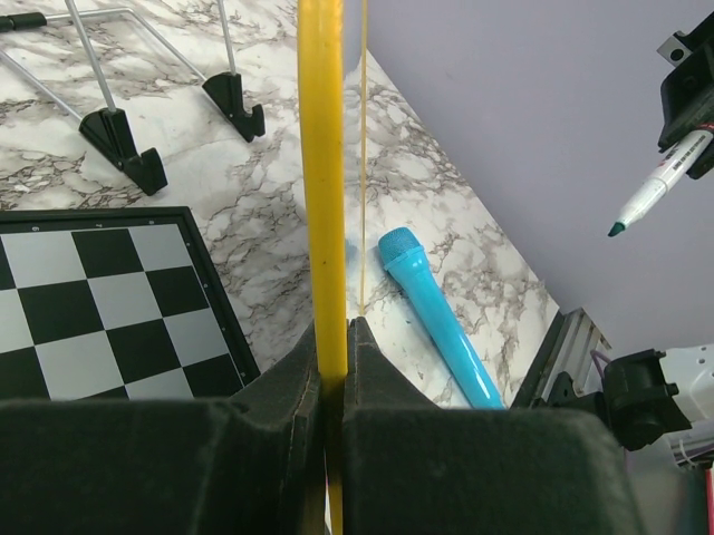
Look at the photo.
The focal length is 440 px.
Q1. Report the depth value at the spot at pixel column 51, row 101. Give it in m. Answer in JSON.
A1. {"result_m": 0.338}

Q2. Tell me how far into the scene the spot at pixel column 243, row 508 sits, measured from the camera. Give it in m. Answer in JSON.
A2. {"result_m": 0.046}

Q3. From this vantage point, how far off is the spot at pixel column 662, row 298, in m? Answer in JSON.
A3. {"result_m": 0.718}

Q4. how far the spot at pixel column 243, row 508 from the spot at pixel column 288, row 66
Give it in m. Answer in JSON.
A4. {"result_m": 0.632}

Q5. I want to know how far the spot at pixel column 367, row 176 is from the camera. Give it in m. Answer in JSON.
A5. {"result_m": 0.577}

Q6. How much distance separates the camera from the spot at pixel column 288, row 66, in m? Answer in JSON.
A6. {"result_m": 0.592}

Q7. What is the depth value of the spot at pixel column 42, row 21, in m? Answer in JSON.
A7. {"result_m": 0.361}

Q8. The spot at pixel column 569, row 340 is how far from the camera, in m? Answer in JSON.
A8. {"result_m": 0.723}

